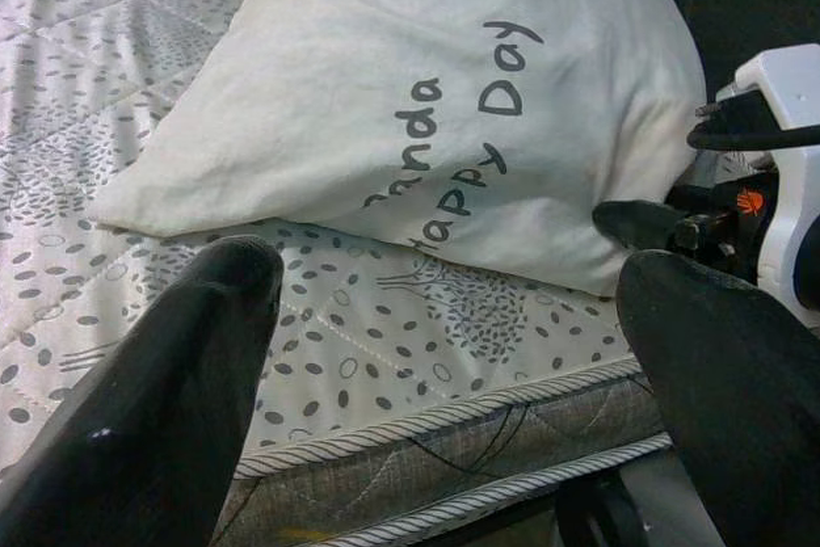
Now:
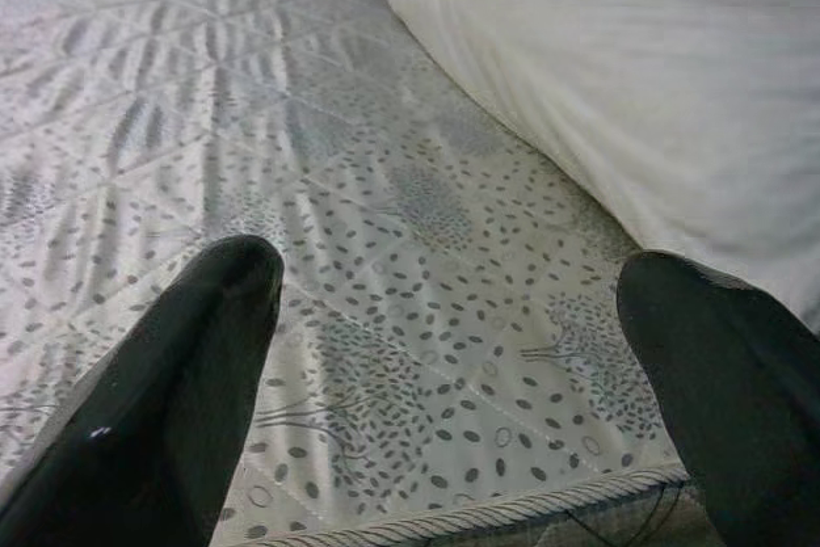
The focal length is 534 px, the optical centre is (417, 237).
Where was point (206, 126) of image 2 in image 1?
[22, 23]
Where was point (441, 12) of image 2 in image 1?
out of view
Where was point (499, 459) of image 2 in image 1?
[342, 391]
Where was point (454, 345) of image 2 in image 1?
[304, 274]
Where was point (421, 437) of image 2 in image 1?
hidden
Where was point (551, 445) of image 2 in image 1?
[400, 373]
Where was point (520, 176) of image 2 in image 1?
hidden
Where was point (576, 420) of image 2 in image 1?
[429, 347]
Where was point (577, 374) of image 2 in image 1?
[436, 301]
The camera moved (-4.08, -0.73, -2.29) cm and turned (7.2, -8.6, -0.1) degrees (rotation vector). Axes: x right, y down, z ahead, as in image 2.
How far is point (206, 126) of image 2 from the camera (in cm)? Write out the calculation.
Same point in image 1: (22, 23)
Lens distortion: small
Without the rotation = (22, 23) rotated by (-7.2, 8.6, 0.1) degrees = (147, 112)
Shift in x = 147 − 206 = -59 px
Pixels from centre = 147 − 417 = -270 px
Depth = (focal length × move right − pixels from centre × move ahead) / shift = (534 × (-4.08) − (-270) × (-2.29)) / (-59) = (-2178.72 − 618.3) / (-59) = -2797.02 / (-59) = 47.4 cm
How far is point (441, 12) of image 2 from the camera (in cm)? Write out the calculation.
Same point in image 1: out of view, so can't triangulate
Depth ≈ 65.3 cm
